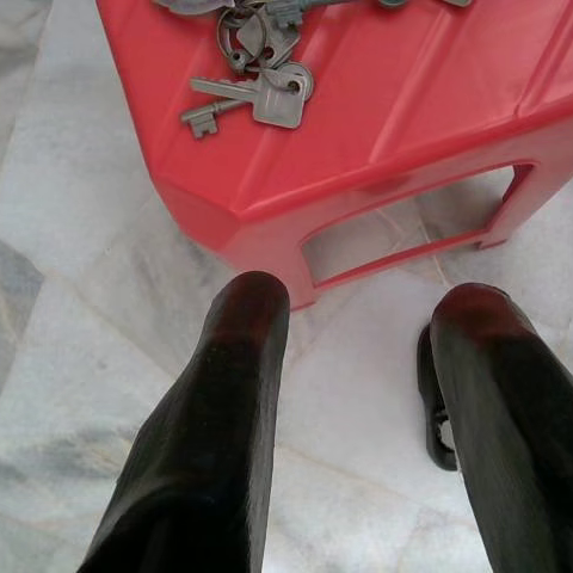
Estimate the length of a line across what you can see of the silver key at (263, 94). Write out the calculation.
True size ≈ 5.2 cm
Edges: (194, 80), (304, 103)
Size in pixels = √((304 - 194)² + (103 - 80)²) = 112 px
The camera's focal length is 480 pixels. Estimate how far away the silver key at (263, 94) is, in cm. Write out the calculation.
Distance from the camera = focal length × true size / size in pixels = 480 × 5.2 / 112 = 22.3 cm
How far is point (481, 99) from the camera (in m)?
0.214
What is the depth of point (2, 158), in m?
0.714
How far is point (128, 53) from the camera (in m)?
0.230
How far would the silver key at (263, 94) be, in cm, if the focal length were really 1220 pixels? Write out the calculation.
Distance from the camera = focal length × true size / size in pixels = 1220 × 5.2 / 112 = 56.6 cm
